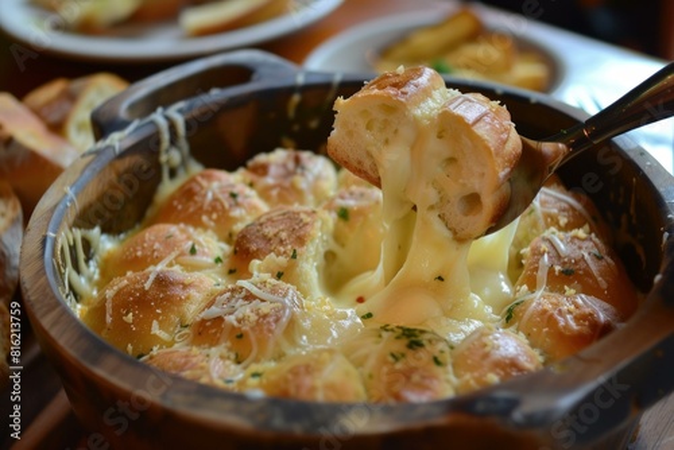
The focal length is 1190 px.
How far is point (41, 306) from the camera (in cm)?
40.9
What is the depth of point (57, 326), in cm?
40.0
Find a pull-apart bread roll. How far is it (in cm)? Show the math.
Position in the image: (430, 146)
Endpoints: (339, 99), (508, 189)
Size in the image = √((508 - 339)² + (189 - 99)²) = 191 px
Actual size ≈ 6.9 cm
Depth = focal length · actual size / size in the image = 1190 · 6.9 / 191 = 43.0 cm
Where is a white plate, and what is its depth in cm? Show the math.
Position in the image: (398, 26)
Endpoints: (306, 58), (543, 31)
Size in the image = √((543 - 306)² + (58 - 31)²) = 239 px
Actual size ≈ 16.2 cm
Depth = focal length · actual size / size in the image = 1190 · 16.2 / 239 = 80.7 cm
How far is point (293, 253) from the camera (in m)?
0.47
